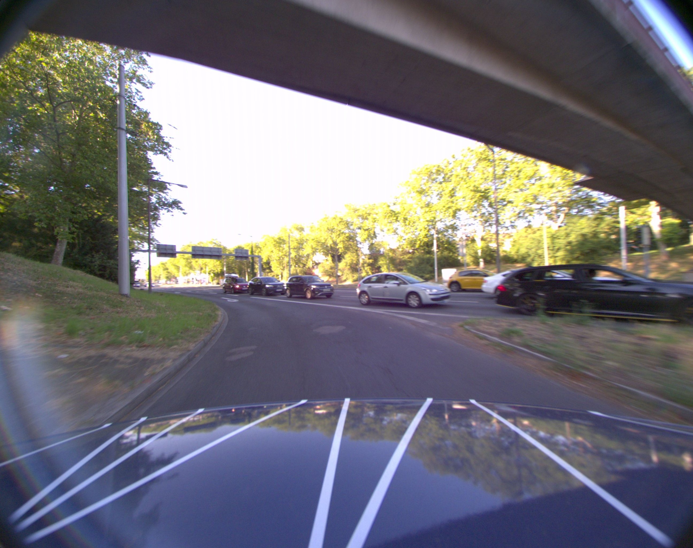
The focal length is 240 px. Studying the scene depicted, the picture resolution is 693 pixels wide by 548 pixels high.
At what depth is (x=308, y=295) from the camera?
15.4 meters

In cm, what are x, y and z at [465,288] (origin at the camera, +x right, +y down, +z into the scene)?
(752, 76, 1550)

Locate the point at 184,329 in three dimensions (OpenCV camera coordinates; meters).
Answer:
(-4.12, 1.33, 6.15)

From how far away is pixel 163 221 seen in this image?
2679cm

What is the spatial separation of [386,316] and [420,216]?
39.9 meters

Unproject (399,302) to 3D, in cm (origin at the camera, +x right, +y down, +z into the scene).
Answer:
(212, 104, 990)

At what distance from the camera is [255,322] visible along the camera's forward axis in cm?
896

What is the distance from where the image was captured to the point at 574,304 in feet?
19.9

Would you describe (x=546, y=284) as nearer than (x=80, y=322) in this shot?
No

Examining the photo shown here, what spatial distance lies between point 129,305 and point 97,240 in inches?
678

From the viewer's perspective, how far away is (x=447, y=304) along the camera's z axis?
30.4 ft

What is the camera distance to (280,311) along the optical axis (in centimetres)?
1138

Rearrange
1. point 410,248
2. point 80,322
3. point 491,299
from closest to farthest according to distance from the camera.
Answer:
point 80,322 < point 491,299 < point 410,248

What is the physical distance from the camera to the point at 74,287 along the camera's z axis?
8854mm

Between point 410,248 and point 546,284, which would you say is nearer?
point 546,284

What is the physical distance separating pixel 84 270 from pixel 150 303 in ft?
44.4

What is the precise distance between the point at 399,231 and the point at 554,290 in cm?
4786

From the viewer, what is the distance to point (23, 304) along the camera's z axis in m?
6.08

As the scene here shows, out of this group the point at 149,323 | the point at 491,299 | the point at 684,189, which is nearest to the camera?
the point at 149,323

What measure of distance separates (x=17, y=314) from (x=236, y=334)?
4255 millimetres

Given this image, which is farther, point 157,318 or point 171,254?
point 171,254

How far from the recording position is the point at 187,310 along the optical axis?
1117 cm

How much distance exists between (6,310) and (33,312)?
2.44 ft
